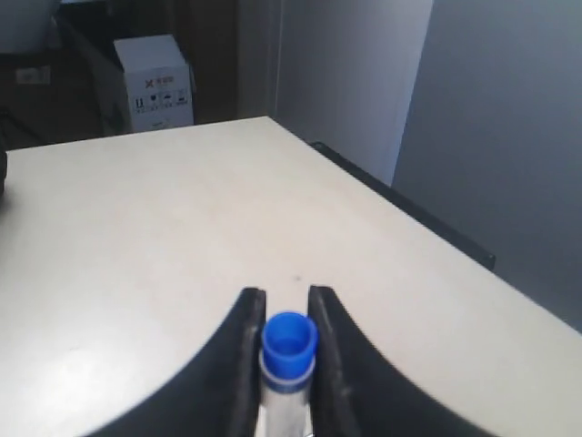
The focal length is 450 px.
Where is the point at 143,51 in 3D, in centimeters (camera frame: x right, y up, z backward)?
(-46.2, 46.9, -142.2)

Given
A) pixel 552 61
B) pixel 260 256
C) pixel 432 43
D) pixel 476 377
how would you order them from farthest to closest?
pixel 432 43 → pixel 552 61 → pixel 260 256 → pixel 476 377

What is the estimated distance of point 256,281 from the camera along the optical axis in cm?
44.9

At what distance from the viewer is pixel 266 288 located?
1.450 feet

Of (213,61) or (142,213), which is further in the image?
(213,61)

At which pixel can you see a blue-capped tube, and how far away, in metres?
[288,346], 0.098 metres

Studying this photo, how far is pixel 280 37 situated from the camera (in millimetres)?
1446

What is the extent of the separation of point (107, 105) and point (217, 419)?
1686 mm

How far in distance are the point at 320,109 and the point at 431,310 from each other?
3.162 ft

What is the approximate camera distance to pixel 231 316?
0.098 metres

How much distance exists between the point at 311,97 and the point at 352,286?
98.3cm

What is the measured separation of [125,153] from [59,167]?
0.092 meters

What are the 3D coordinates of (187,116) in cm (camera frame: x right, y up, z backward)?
(-36.0, 29.4, -158.2)

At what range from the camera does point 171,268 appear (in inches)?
17.88

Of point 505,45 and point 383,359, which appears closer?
point 383,359

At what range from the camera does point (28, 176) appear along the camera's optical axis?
582 millimetres

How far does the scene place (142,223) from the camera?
51.5 centimetres

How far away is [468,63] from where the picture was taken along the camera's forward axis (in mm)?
823
